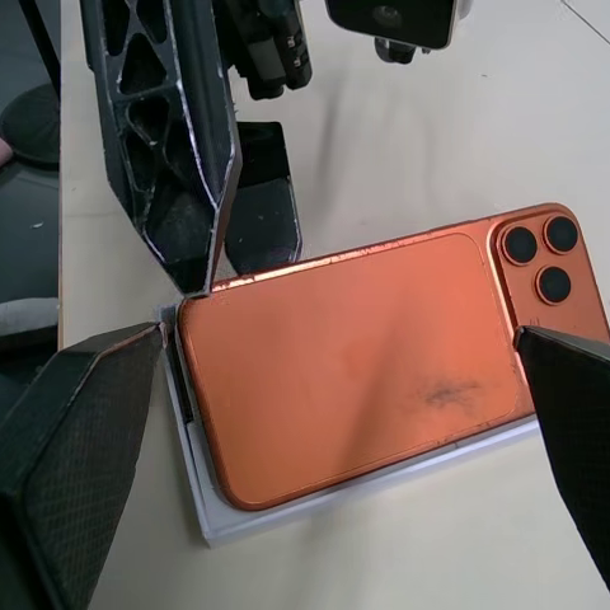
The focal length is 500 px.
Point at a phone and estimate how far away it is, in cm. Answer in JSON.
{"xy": [348, 364], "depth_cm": 15.8}
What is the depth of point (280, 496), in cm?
15.2
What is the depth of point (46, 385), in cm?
6.6
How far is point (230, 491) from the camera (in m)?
0.150
